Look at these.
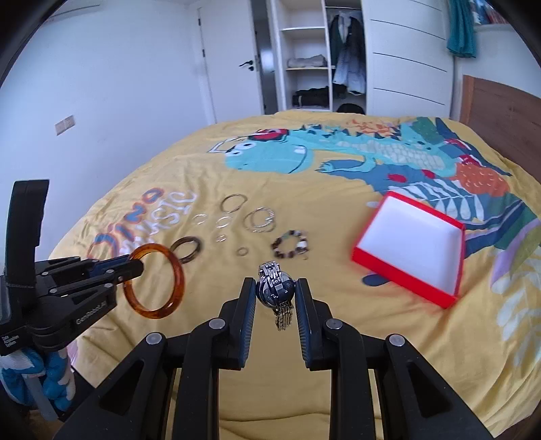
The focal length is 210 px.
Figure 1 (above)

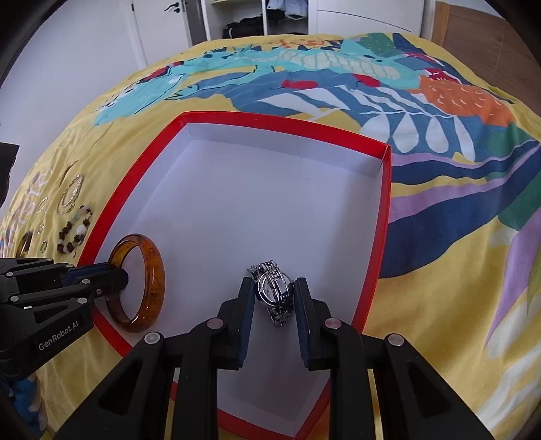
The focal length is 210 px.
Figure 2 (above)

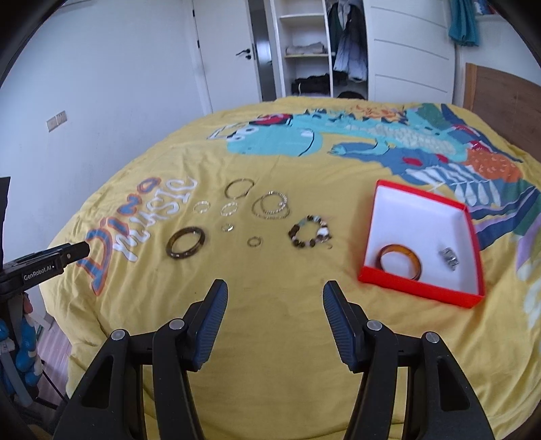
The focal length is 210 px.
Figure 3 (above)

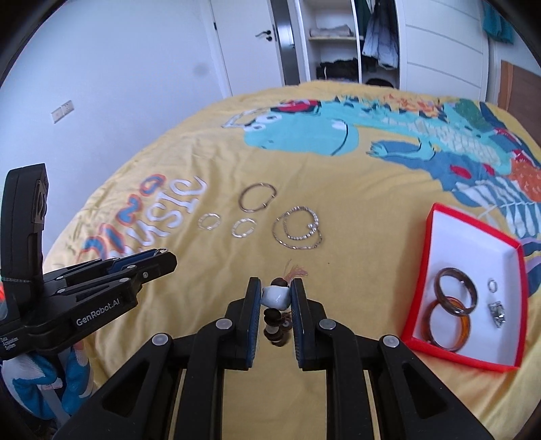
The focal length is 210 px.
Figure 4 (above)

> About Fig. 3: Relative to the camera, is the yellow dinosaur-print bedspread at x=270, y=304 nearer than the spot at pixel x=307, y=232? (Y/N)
Y
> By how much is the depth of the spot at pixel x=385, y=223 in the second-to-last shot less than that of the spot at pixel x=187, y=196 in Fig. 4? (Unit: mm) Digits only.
75
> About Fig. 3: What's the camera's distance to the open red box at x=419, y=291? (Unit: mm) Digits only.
218
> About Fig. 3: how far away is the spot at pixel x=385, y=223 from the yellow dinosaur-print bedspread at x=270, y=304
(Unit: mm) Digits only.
233
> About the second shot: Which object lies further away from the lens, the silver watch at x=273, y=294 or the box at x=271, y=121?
box
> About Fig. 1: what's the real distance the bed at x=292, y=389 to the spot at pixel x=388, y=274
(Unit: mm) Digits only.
224
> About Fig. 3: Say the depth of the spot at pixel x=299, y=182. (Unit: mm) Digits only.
437
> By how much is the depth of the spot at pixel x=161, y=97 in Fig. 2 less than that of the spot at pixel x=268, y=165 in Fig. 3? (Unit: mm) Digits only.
183
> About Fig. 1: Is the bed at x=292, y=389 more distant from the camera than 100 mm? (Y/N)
Y
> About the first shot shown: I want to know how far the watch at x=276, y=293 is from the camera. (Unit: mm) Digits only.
109
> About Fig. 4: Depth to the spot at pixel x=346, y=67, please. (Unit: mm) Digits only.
1114
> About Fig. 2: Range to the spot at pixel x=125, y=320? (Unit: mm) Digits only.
113
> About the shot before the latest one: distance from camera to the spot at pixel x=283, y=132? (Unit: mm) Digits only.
677
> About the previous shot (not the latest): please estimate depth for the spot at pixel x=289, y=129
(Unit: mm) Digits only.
690
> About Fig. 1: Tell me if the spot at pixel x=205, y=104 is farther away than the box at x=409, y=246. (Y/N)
Y
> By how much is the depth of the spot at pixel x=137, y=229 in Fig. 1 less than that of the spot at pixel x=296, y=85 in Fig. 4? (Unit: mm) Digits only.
1152
